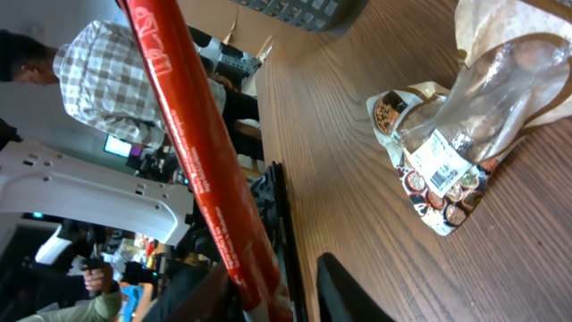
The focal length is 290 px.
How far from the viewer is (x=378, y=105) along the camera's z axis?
29.7cm

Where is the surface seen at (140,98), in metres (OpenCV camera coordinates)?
(-0.628, -0.268, 1.270)

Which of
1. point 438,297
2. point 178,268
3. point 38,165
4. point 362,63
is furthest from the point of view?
point 178,268

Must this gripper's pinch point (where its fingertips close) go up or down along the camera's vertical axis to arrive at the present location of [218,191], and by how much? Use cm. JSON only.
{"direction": "up", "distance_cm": 2.7}

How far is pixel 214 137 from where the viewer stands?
7.0cm

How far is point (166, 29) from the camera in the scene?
65mm

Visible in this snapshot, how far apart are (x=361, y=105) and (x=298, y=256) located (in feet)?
0.763

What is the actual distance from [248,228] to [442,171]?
0.703ft

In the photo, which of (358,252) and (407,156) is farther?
(358,252)

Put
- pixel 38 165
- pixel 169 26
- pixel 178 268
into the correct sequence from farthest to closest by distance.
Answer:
pixel 178 268 > pixel 38 165 > pixel 169 26

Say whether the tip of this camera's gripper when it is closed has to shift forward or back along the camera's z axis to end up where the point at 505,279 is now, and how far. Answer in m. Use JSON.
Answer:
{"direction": "forward", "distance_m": 0.107}

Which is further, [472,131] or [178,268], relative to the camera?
[178,268]

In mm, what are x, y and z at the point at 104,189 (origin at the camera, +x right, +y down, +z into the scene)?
(-179, 29, 288)

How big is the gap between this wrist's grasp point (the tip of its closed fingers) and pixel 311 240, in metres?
0.325

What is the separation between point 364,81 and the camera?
15.88 inches

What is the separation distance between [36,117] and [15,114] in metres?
0.192

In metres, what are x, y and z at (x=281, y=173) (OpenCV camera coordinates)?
(-0.004, 0.026, 0.540)

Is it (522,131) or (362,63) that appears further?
(362,63)

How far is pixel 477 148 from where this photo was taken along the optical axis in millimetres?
219

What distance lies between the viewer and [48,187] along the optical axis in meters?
0.262

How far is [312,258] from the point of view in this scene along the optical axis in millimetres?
396

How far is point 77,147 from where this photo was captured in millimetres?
3573

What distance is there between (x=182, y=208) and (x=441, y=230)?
0.262 metres

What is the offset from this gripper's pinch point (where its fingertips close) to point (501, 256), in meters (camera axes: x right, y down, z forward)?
(0.158, 0.035, 0.113)

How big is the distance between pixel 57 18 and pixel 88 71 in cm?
300.9

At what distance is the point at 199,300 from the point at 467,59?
246 mm

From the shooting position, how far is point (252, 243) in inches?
2.97
